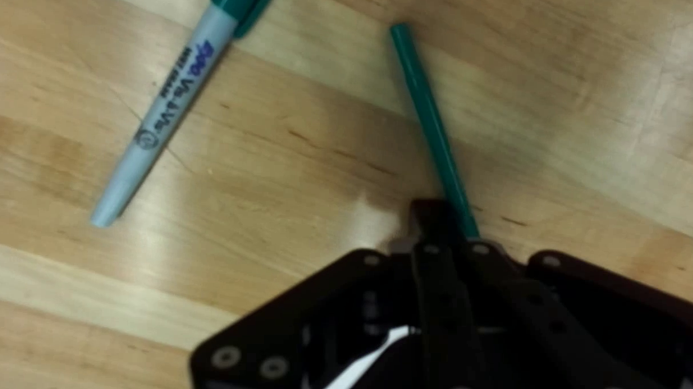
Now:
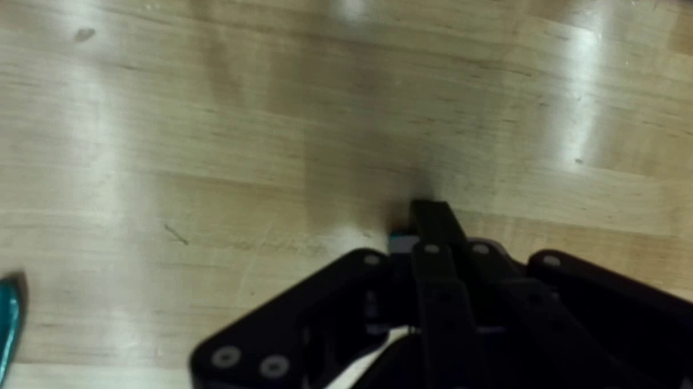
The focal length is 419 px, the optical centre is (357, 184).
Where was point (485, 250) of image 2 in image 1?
on the gripper
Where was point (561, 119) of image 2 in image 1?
out of view
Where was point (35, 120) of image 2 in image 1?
out of view
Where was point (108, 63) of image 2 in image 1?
out of view
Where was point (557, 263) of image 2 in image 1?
on the gripper
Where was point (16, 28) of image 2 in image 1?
out of view
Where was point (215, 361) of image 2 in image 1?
on the gripper
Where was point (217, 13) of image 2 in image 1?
out of view
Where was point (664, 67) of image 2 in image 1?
out of view
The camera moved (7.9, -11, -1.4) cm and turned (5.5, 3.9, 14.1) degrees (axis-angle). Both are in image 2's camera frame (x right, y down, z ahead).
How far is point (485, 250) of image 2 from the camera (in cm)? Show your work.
Same point in image 1: it moves with the camera, so can't triangulate
Depth by eye ≈ 12.6 cm
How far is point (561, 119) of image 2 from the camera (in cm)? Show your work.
Same point in image 1: out of view, so can't triangulate
Depth by eye ≈ 17.1 cm
